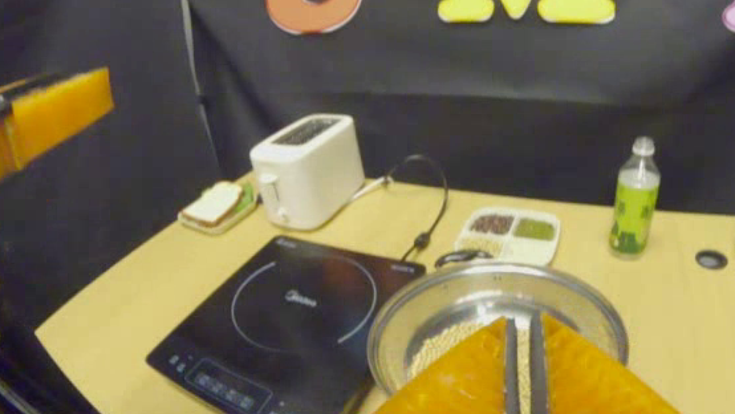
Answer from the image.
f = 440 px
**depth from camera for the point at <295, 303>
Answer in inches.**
about 21 in

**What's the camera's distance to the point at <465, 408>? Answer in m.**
about 0.10 m

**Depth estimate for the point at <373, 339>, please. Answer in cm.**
about 43 cm

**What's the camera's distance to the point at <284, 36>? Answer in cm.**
about 97 cm

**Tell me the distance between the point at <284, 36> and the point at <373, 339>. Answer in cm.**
about 84 cm

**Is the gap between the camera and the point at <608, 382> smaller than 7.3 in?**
yes

